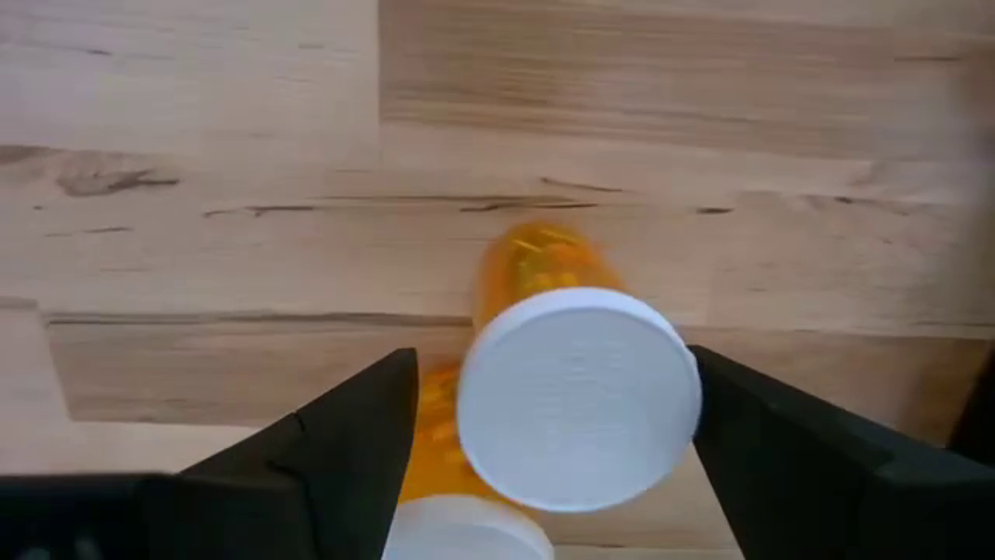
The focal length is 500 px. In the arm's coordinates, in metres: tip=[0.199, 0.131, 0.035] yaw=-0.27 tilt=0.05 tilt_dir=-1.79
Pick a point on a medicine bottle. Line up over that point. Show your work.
Medicine bottle: pixel (568, 374)
Where the gripper would land: (556, 364)
Error right in the picture ≈ 0.000 m
Error up in the picture ≈ 0.011 m
Picture right, in the arm's axes = (cos(yaw), sin(yaw)) = (cos(-0.27), sin(-0.27)) = (0.964, -0.267)
Picture up, in the arm's axes = (-sin(yaw), cos(yaw)) = (0.267, 0.964)
Move = error right × picture right + error up × picture up = 0.000 × (0.964, -0.267) + 0.011 × (0.267, 0.964) = (0.003, 0.011) m
Target = tip + move = (0.199, 0.131) + (0.003, 0.011) = (0.202, 0.142) m
Distance to move = √(0.003² + 0.011²) = 0.011 m
Already lined up (within 0.02 m)? 0.011 < 0.02, so yes
